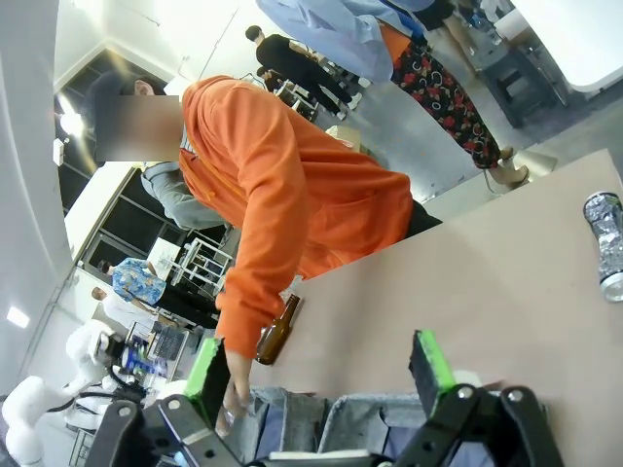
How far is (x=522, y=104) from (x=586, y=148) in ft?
1.836

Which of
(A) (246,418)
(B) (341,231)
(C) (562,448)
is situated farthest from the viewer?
(B) (341,231)

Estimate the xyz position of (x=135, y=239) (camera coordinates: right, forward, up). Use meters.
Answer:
(-3.229, 5.857, 0.044)

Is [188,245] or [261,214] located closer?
[261,214]

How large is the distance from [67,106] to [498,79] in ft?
16.901

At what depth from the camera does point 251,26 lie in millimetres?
3232

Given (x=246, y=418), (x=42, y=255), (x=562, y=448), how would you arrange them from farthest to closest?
(x=42, y=255), (x=246, y=418), (x=562, y=448)

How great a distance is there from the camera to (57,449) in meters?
3.743

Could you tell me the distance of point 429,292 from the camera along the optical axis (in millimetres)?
534

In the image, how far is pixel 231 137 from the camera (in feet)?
2.085

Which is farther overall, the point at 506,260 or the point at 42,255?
the point at 42,255

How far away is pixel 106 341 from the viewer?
2.880 ft

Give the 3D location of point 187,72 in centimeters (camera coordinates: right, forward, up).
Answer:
(-174.4, 428.0, 237.0)

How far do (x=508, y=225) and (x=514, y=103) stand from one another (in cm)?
171.6

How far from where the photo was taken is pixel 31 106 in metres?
2.032

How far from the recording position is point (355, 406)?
455 millimetres

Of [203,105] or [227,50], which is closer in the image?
[203,105]

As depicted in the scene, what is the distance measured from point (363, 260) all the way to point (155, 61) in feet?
16.247

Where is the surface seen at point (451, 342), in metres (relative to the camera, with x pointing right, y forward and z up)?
(0.193, 0.448, -0.140)

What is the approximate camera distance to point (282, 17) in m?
1.118

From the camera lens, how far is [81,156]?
507.2 cm

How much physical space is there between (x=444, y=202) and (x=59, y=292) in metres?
6.112

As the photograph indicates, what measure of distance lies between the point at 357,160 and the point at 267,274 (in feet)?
1.301
